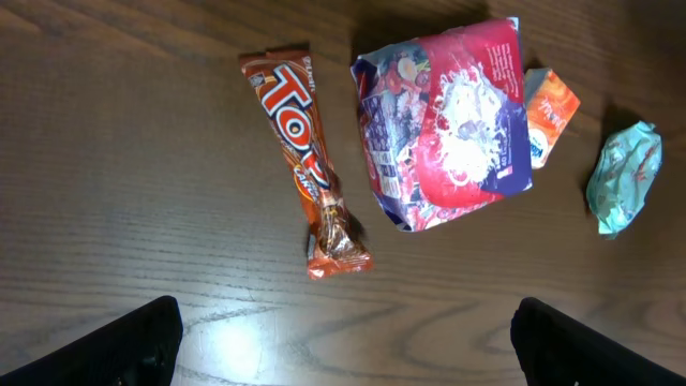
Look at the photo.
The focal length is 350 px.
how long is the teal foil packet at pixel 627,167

11.7 cm.

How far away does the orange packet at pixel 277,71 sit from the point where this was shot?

23.4 cm.

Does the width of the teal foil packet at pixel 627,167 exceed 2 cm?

Yes.

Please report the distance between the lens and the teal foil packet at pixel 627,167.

33.3 cm.

